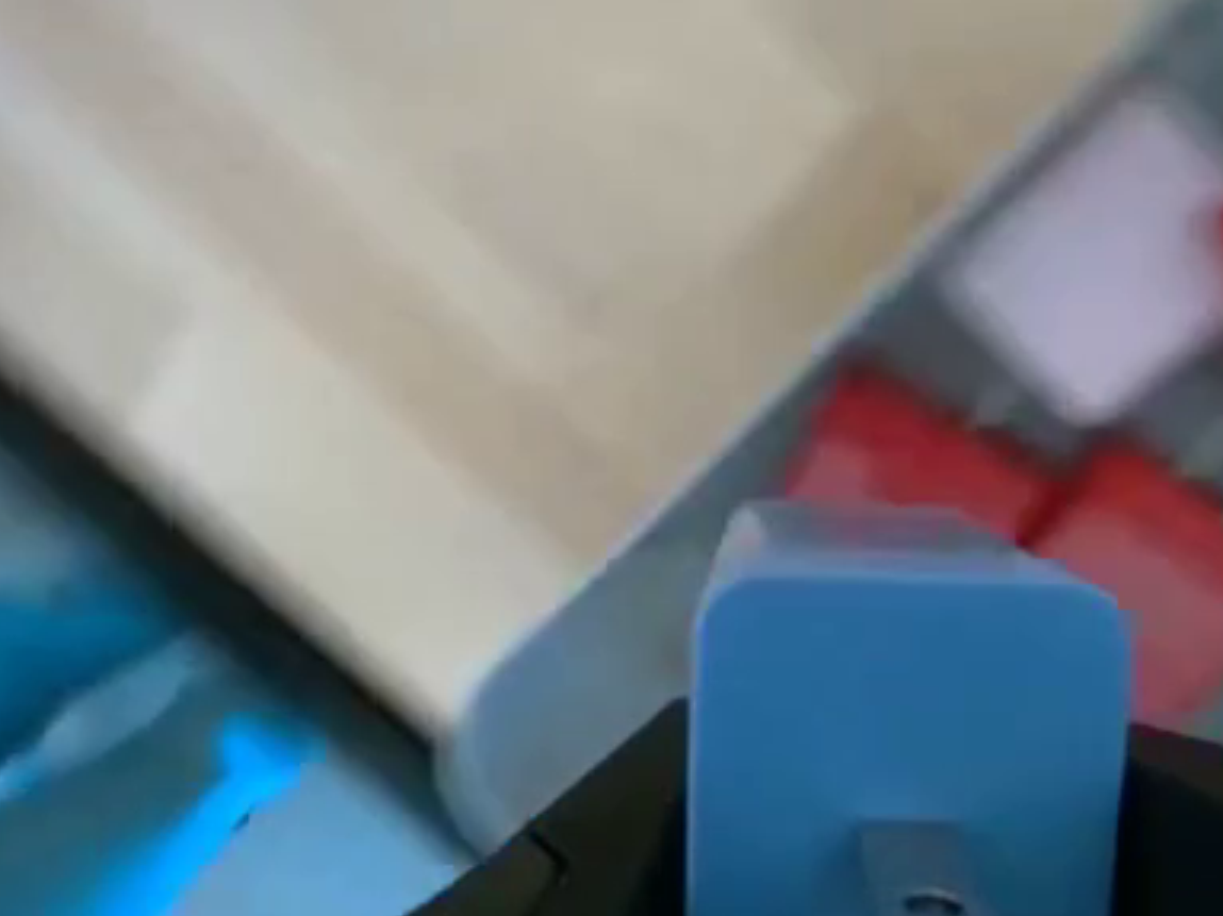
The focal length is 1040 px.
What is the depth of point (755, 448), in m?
0.228
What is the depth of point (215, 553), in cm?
27.5
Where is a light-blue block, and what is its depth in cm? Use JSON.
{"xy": [911, 799], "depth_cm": 7.3}
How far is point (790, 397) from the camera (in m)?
0.222
